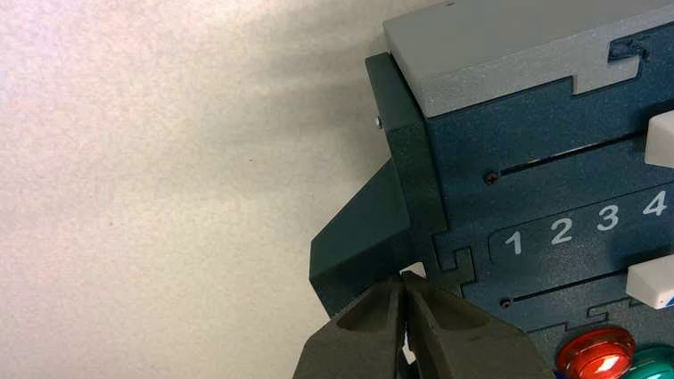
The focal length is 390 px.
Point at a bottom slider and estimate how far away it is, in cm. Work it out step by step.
Location: (665, 279)
Endpoints: (655, 259), (668, 306)
Span in pixels = √((668 - 655)² + (306 - 259)²) = 49 px
Physical span ≈ 1.5 cm
Depth = focal length · physical span / span in pixels = 390 · 1.5 / 49 = 11.9 cm
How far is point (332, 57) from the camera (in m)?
0.159
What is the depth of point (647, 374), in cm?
16.5
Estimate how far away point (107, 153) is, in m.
0.174
